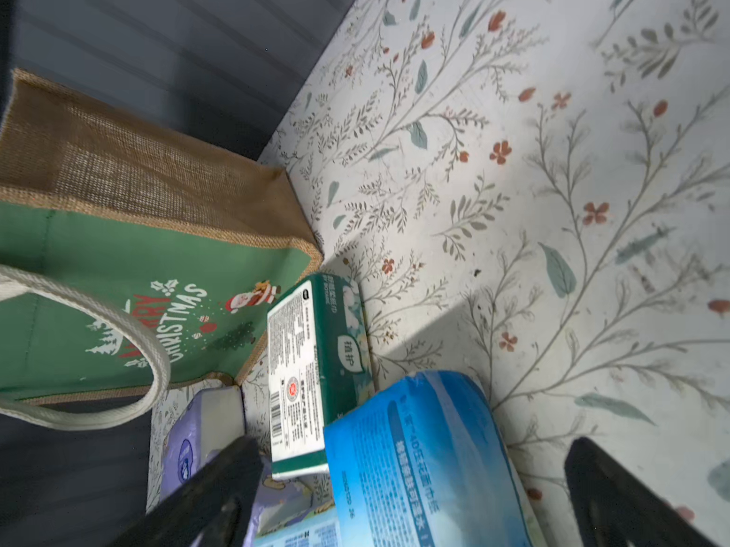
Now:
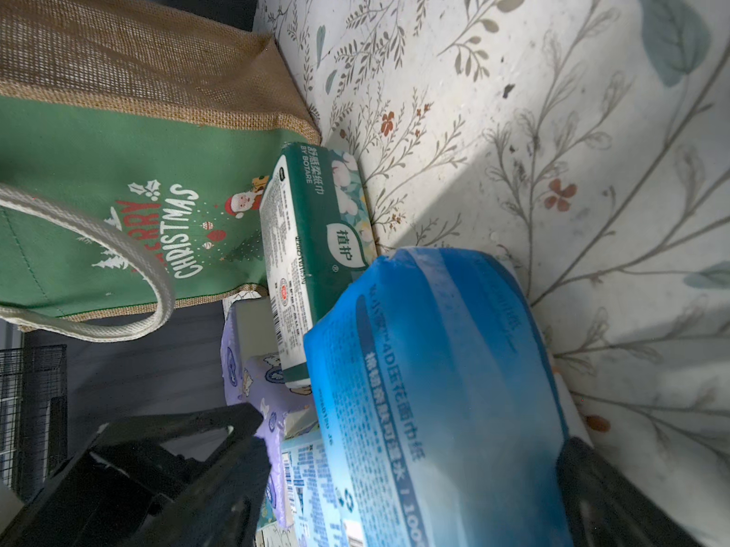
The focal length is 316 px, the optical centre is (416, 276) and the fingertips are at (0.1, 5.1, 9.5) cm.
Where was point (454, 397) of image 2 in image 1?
[454, 471]
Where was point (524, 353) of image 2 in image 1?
[492, 444]
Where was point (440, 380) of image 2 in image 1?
[446, 459]
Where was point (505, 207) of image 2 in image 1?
[474, 342]
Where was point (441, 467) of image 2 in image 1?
[450, 516]
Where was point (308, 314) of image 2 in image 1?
[320, 410]
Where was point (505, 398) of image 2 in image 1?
[485, 471]
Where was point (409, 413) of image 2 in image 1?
[428, 481]
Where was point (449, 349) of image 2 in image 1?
[451, 440]
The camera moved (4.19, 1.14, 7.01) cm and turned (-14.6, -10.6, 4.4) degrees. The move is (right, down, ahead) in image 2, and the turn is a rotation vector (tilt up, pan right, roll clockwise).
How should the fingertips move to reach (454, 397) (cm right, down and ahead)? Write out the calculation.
Match in image 1: (454, 471)
Lens distortion: small
Corrected for the turn = (454, 471) rotated by (14.6, 10.6, -4.4) degrees = (519, 373)
Parallax in x = 519 - 454 = 65 px
Pixels from centre = 519 - 416 = 103 px
Depth = (focal length * move right - pixels from centre * move ahead) / parallax = (316 * 4.19 - 103 * 7.01) / 65 = (1324.04 - 722.03) / 65 = 602.01 / 65 = 9.3 cm
Right of the camera ~ 1.1 cm
Down from the camera ~ 3.3 cm
From the fingertips = (right, down, depth) - fingertips = (1.1, 3.3, 9.3) - (0.1, 5.1, 9.5) = (1.0, -1.8, -0.2) cm
Between the fingers? maybe
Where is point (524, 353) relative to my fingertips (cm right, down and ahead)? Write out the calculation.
Match in image 1: (492, 444)
Lens distortion: small
Corrected for the turn = (492, 444) rotated by (14.6, 10.6, -4.4) degrees = (557, 350)
Parallax in x = 557 - 524 = 33 px
Pixels from centre = 557 - 416 = 141 px
Depth = (focal length * move right - pixels from centre * move ahead) / parallax = (316 * 4.19 - 141 * 7.01) / 33 = (1324.04 - 988.41) / 33 = 335.63 / 33 = 10.2 cm
Right of the camera ~ 3.5 cm
Down from the camera ~ 2.3 cm
From the fingertips = (right, down, depth) - fingertips = (3.5, 2.3, 10.2) - (0.1, 5.1, 9.5) = (3.4, -2.8, 0.7) cm
Between the fingers? no
